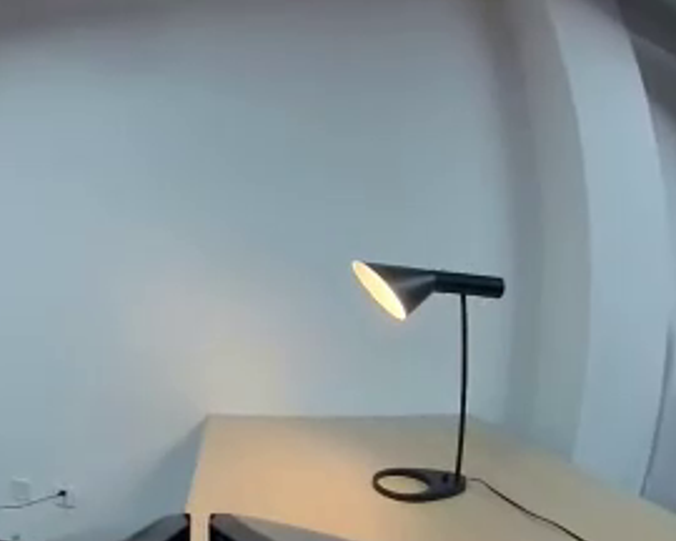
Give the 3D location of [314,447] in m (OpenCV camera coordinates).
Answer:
(-0.043, 0.446, 0.909)

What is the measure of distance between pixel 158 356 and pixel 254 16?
1.264m

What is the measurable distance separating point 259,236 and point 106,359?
2.131 feet

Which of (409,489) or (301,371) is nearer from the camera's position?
(409,489)

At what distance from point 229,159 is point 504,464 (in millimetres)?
1172

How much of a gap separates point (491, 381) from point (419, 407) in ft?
0.965

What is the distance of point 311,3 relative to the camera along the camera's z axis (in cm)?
134.0

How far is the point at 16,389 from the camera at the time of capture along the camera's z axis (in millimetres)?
931

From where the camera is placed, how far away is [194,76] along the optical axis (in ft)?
3.932

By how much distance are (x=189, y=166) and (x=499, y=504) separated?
1.226m

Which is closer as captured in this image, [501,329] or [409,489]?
[409,489]

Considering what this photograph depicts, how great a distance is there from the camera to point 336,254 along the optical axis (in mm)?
1267

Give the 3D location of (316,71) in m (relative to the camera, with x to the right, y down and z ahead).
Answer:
(-0.044, -0.699, 1.313)

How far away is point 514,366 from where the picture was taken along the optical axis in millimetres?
1395

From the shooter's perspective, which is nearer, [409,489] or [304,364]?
[409,489]

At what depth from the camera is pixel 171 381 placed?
1.088 metres

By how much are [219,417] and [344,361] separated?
0.447 meters

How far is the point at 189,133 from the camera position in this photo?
1.176 meters

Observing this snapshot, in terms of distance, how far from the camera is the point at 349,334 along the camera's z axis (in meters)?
1.253

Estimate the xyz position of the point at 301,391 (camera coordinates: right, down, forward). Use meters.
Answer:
(-0.106, 0.392, 1.195)

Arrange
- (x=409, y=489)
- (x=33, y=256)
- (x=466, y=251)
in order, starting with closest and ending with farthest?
(x=409, y=489), (x=33, y=256), (x=466, y=251)

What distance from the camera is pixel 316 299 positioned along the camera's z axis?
4.054 ft

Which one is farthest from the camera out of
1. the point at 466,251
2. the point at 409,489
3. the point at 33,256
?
the point at 466,251
